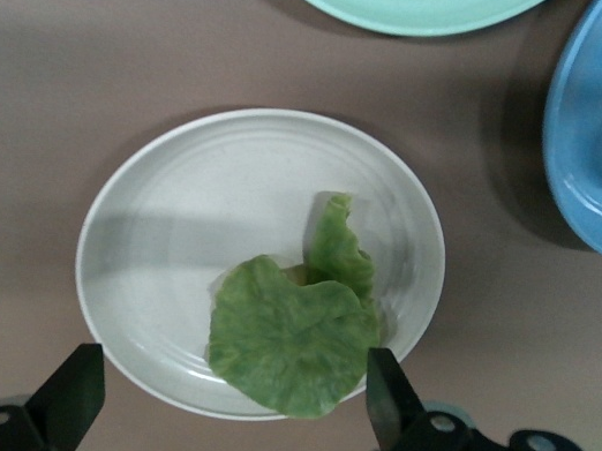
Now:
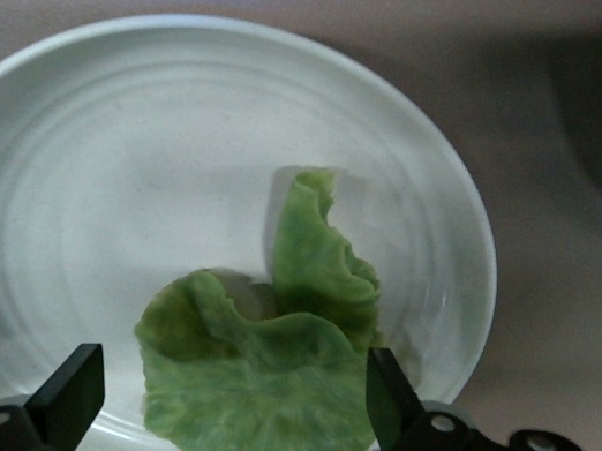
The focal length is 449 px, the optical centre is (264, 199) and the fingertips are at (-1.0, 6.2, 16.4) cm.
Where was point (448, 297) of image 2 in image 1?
[415, 276]
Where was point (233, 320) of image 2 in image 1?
[280, 288]
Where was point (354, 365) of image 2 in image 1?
[357, 318]
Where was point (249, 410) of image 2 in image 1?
[280, 355]
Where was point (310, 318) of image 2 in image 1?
[334, 285]
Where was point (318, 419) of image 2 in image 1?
[328, 360]
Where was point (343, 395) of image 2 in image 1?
[347, 340]
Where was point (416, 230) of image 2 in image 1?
[398, 233]
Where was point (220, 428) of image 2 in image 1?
[260, 368]
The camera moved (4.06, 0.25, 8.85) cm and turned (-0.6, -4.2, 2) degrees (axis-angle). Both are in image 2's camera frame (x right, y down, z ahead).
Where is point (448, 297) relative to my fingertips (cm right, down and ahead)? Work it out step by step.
Same point in image 1: (415, 276)
Lens distortion: small
Corrected for the turn = (415, 276) rotated by (0.6, 4.2, -2) degrees = (455, 267)
Disparity in y = 267 − 297 = -30 px
Pixels from centre = 267 − 199 = 68 px
Depth = (focal length × move down − pixels from centre × move ahead) / disparity = (449 × 0.25 − 68 × 8.85) / (-30) = (112.25 − 601.8) / (-30) = -489.55 / (-30) = 16.3 cm
Right of the camera = (x − centre x) × depth / focal length = (448 − 264) × 16.3 / 449 = 6.7 cm
Down from the camera = (y − centre y) × depth / focal length = (297 − 199) × 16.3 / 449 = 3.6 cm
Offset = (right, down, depth) − fingertips = (6.7, 3.6, 16.3) − (-1.0, 6.2, 16.4) = (7.7, -2.6, -0.1) cm
Would closing now pinch that exact spot? no
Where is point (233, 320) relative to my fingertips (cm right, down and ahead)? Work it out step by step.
Same point in image 1: (280, 288)
Lens distortion: small
Corrected for the turn = (280, 288) rotated by (0.6, 4.2, -2) degrees = (316, 282)
Disparity in x = 316 − 233 = 83 px
Pixels from centre = 316 − 264 = 52 px
Depth = (focal length × move right − pixels from centre × move ahead) / disparity = (449 × 4.06 − 52 × 8.85) / 83 = (1822.94 − 460.2) / 83 = 1362.74 / 83 = 16.4 cm
Right of the camera = (x − centre x) × depth / focal length = (233 − 264) × 16.4 / 449 = -1.1 cm
Down from the camera = (y − centre y) × depth / focal length = (320 − 199) × 16.4 / 449 = 4.4 cm
Offset = (right, down, depth) − fingertips = (-1.1, 4.4, 16.4) − (-1.0, 6.2, 16.4) = (-0.1, -1.8, 0.0) cm
Would closing now pinch that exact spot? no
